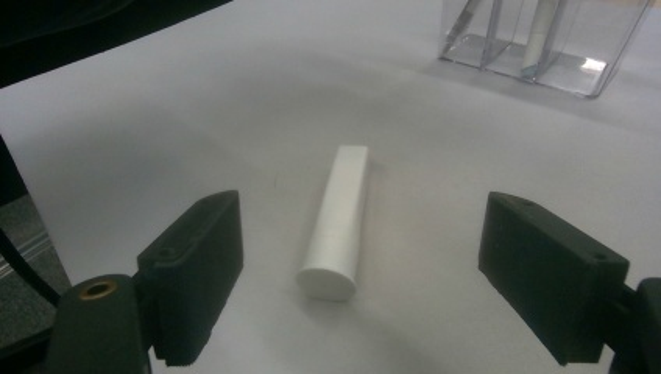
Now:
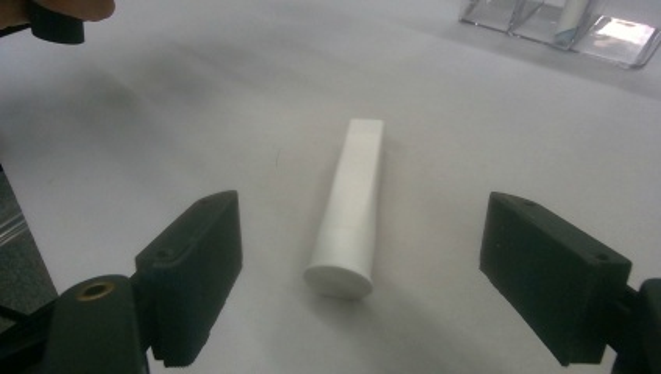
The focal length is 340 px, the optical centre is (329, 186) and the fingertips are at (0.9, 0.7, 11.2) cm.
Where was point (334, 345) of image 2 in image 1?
[324, 341]
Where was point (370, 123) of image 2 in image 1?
[356, 149]
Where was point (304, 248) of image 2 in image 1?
[297, 258]
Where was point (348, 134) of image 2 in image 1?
[336, 159]
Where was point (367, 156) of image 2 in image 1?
[352, 177]
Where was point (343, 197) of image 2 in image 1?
[332, 211]
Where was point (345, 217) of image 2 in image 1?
[333, 227]
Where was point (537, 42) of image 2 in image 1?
[506, 76]
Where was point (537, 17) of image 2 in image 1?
[506, 55]
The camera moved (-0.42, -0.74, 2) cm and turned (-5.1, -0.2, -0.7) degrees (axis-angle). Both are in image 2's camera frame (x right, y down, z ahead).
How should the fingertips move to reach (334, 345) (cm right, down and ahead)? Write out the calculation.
In image 1: (324, 341)
Lens distortion: small
Corrected for the turn = (324, 341) rotated by (5.1, 0.2, 0.7) degrees = (324, 306)
Shift in y = 306 - 345 = -39 px
Pixels from centre = 306 - 186 = 120 px
Depth = (focal length × move down - pixels from centre × move ahead) / shift = (340 × (-0.74) - 120 × 2) / (-39) = (-251.6 - 240) / (-39) = -491.6 / (-39) = 12.6 cm
Right of the camera = (x - centre x) × depth / focal length = (334 - 329) × 12.6 / 340 = 0.2 cm
Down from the camera = (y - centre y) × depth / focal length = (345 - 186) × 12.6 / 340 = 5.9 cm
Offset = (right, down, depth) - fingertips = (0.2, 5.9, 12.6) - (0.9, 0.7, 11.2) = (-0.7, 5.2, 1.4) cm
Would closing now pinch that exact spot? no
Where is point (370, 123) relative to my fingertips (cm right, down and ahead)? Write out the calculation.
In image 1: (356, 149)
Lens distortion: small
Corrected for the turn = (356, 149) rotated by (5.1, 0.2, 0.7) degrees = (358, 118)
Shift in x = 358 - 370 = -12 px
Pixels from centre = 358 - 329 = 29 px
Depth = (focal length × move right - pixels from centre × move ahead) / shift = (340 × (-0.42) - 29 × 2) / (-12) = (-142.8 - 58) / (-12) = -200.8 / (-12) = 16.7 cm
Right of the camera = (x - centre x) × depth / focal length = (370 - 329) × 16.7 / 340 = 2.0 cm
Down from the camera = (y - centre y) × depth / focal length = (123 - 186) × 16.7 / 340 = -3.1 cm
Offset = (right, down, depth) - fingertips = (2.0, -3.1, 16.7) - (0.9, 0.7, 11.2) = (1.1, -3.8, 5.5) cm
Would closing now pinch that exact spot? no
